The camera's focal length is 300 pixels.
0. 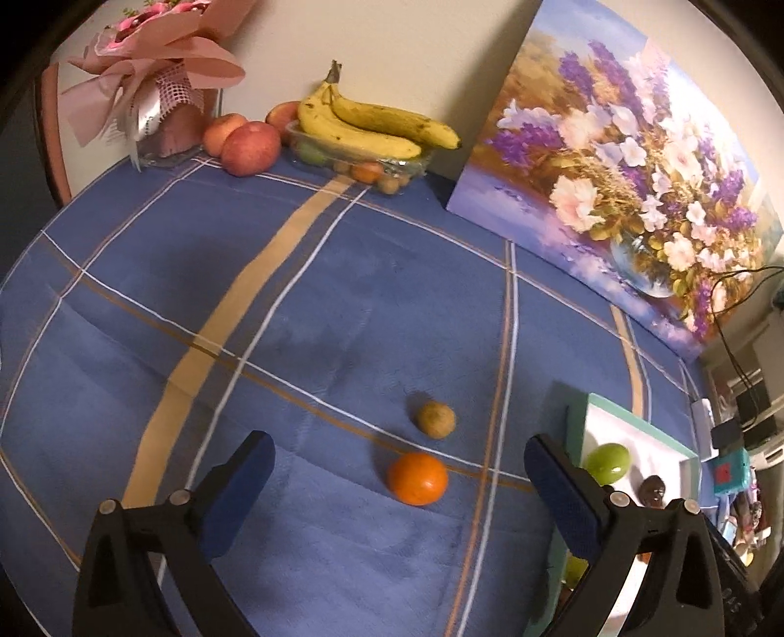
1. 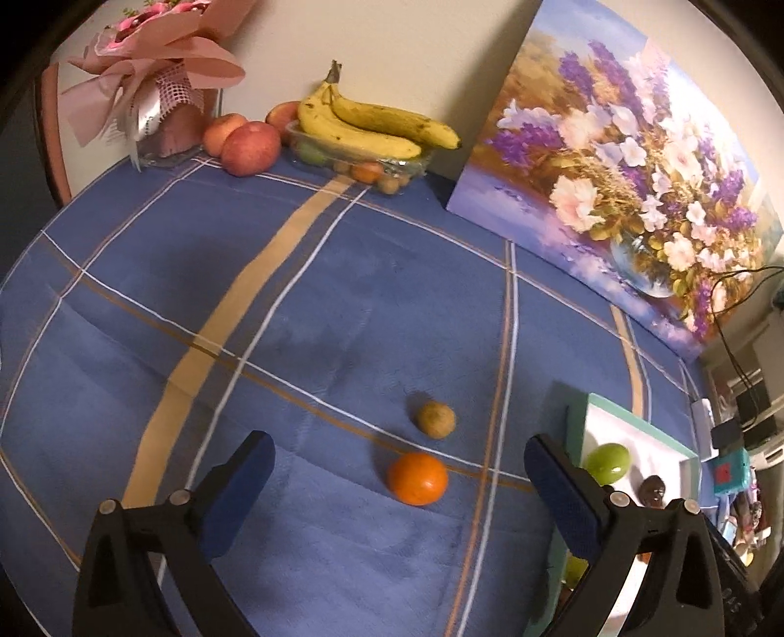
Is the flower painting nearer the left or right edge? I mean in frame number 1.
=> Right.
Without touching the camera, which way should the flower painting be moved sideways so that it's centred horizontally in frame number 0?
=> Left.
